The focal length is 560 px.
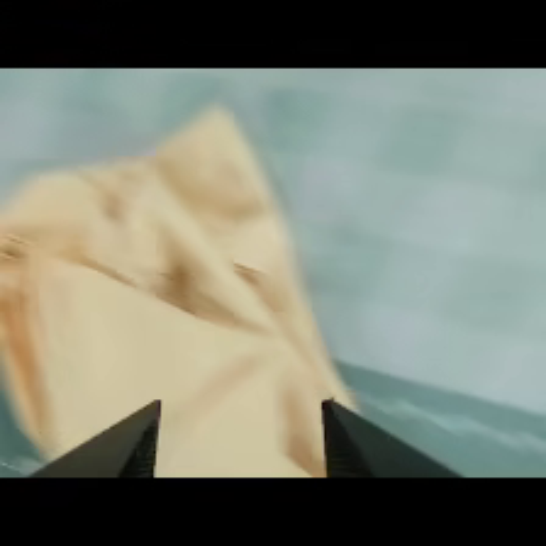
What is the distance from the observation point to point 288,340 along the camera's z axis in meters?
0.337

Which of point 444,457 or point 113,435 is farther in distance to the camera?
point 444,457

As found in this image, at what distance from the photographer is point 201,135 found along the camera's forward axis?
0.345 metres

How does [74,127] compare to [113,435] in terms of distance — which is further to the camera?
[74,127]

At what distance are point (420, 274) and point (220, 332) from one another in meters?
0.123

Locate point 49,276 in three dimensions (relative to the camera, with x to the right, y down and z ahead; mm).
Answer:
(-121, -17, 361)

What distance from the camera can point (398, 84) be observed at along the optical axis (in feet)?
1.017

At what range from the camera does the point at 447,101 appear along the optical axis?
0.993ft

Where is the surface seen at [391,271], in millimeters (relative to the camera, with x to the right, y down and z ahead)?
(88, -18, 318)

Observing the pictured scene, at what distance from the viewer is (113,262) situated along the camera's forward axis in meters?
0.365

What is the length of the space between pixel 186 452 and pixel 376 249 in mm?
166

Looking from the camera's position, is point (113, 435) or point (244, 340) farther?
point (244, 340)

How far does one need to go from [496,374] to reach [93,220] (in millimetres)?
262

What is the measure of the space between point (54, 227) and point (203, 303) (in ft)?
0.373

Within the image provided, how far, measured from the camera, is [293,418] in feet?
1.104

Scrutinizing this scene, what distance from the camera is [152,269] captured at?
359mm

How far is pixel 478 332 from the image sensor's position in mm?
310

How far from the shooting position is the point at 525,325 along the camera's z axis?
0.995 ft

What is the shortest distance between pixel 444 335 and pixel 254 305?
0.110 m

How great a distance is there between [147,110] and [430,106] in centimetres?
17.2

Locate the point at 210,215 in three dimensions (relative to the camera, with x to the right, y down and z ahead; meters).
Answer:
(-0.016, -0.055, 0.347)
